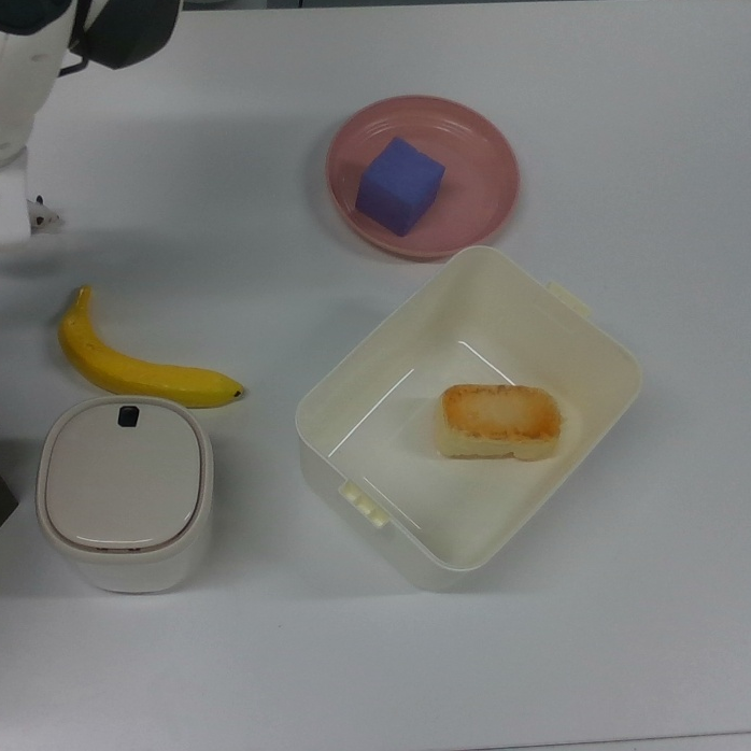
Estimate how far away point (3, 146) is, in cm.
60.8
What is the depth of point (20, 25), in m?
0.518
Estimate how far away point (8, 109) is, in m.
0.565
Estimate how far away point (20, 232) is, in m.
0.634
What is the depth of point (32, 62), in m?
0.537
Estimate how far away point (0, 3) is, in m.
0.511
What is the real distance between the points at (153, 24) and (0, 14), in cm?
13.8
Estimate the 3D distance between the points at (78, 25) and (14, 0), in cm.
10.8
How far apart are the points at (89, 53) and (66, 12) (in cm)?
11.7
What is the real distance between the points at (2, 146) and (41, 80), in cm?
7.0
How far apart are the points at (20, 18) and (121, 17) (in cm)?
11.4
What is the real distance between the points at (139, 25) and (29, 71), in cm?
11.1
